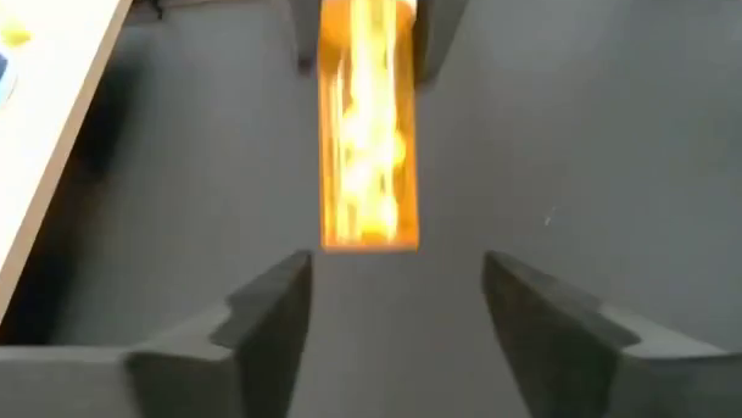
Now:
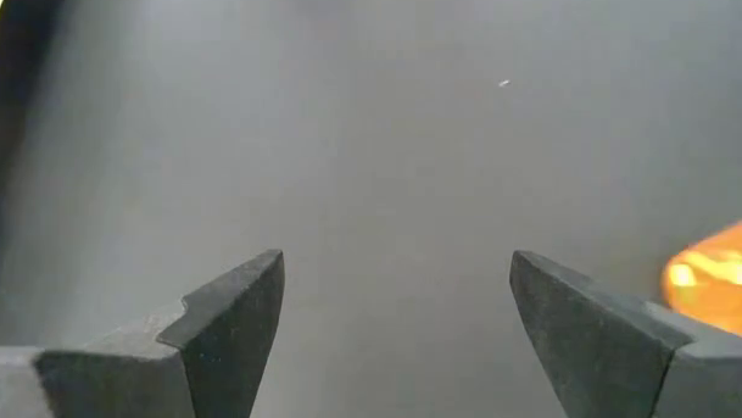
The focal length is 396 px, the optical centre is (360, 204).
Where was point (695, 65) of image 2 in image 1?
[713, 209]
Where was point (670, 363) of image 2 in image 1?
on the gripper
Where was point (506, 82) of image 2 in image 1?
[547, 218]
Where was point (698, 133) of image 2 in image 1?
[727, 275]
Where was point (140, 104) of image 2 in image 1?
[199, 222]
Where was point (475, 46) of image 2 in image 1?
[516, 182]
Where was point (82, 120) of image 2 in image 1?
[139, 235]
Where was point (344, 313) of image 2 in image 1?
out of view
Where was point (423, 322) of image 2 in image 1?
out of view
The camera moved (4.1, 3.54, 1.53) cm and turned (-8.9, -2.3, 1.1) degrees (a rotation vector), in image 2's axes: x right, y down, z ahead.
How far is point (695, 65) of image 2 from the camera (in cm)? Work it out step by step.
In image 1: (713, 209)
Lens distortion: small
Without the rotation = (713, 209) rotated by (8.9, 2.3, -1.1) degrees = (746, 139)
Parallax in y = 139 − 65 = 74 px
Pixels from centre = 139 − 204 = -65 px
Depth = (focal length × move down − pixels from centre × move ahead) / parallax = (396 × 3.54 − (-65) × 1.53) / 74 = (1401.84 − (-99.45)) / 74 = 1501.29 / 74 = 20.3 cm
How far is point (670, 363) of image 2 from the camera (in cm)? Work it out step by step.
In image 1: it moves with the camera, so can't triangulate
Depth ≈ 5.8 cm
